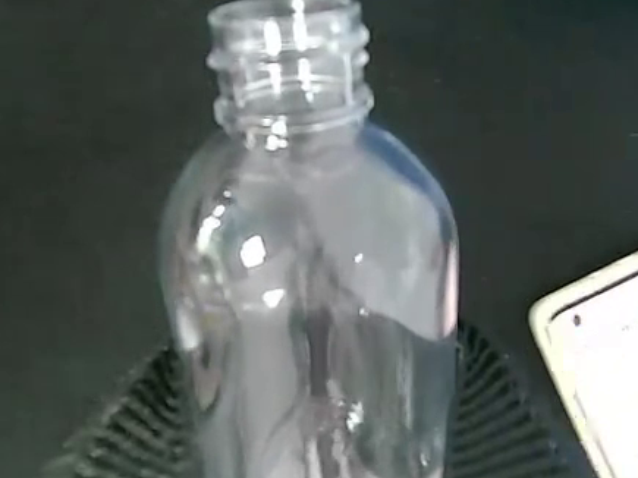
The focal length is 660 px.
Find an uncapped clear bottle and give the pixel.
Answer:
[314, 238]

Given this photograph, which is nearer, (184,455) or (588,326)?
(184,455)

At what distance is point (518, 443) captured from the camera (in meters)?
0.094

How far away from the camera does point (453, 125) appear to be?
0.720 feet

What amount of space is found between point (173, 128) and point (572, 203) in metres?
0.135

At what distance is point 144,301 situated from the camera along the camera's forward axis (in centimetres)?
22.4

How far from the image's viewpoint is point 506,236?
0.735ft

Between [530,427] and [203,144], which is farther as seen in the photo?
[203,144]

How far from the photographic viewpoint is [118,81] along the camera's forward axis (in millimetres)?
214

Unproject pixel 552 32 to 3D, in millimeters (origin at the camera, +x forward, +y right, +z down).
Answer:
(216, 77, -68)

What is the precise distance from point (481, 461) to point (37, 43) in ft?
0.610

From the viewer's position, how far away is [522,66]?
0.217 metres

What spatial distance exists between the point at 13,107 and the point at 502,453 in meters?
0.186

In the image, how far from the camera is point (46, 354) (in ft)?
0.741

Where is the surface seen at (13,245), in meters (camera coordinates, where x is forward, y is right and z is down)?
(0.221, -0.098, 0.002)

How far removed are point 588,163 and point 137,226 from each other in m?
0.152

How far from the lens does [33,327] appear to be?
0.225m
